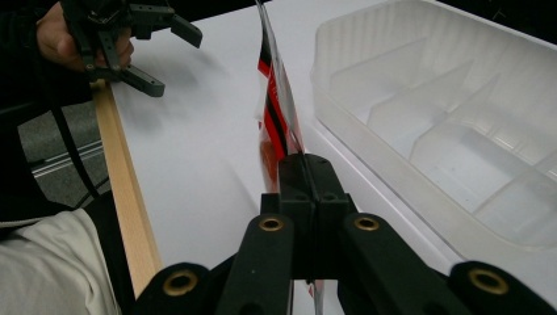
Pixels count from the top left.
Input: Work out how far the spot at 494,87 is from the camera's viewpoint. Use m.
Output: Its depth is about 0.259 m.
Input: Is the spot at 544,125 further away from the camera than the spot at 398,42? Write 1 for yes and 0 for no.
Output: 0
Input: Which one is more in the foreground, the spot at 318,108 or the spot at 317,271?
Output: The closer one is the spot at 317,271.
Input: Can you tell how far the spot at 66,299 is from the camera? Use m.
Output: The spot at 66,299 sits about 0.241 m away.
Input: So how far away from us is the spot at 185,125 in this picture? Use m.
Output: Somewhere near 0.317 m.
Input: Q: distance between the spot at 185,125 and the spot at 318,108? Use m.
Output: ~0.147 m
